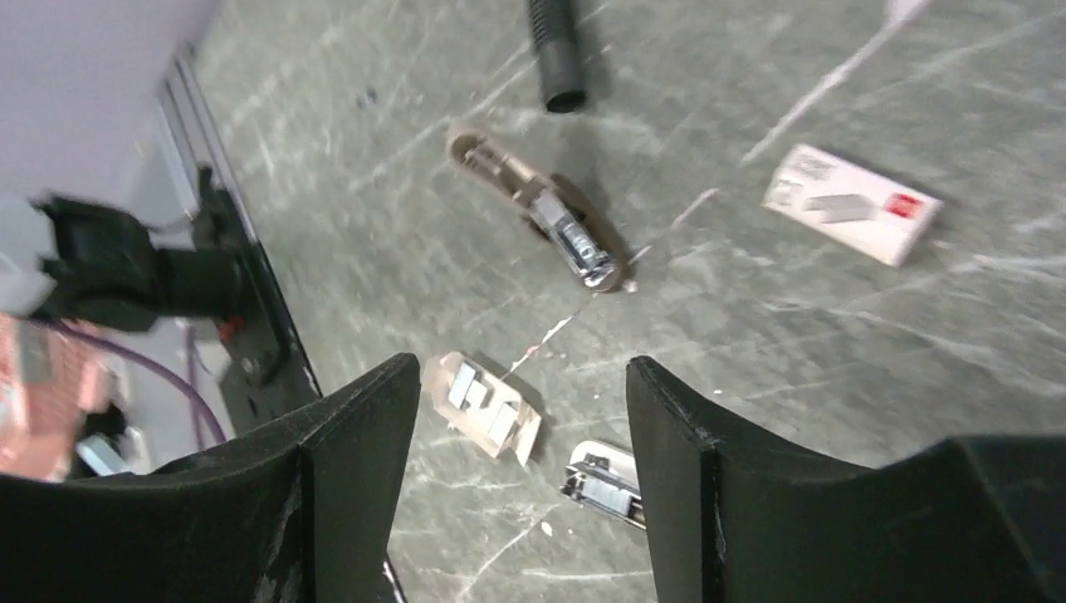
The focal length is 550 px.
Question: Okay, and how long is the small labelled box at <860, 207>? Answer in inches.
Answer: 2.2

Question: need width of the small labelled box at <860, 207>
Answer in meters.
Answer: 0.028

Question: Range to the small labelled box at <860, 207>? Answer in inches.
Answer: 8.0

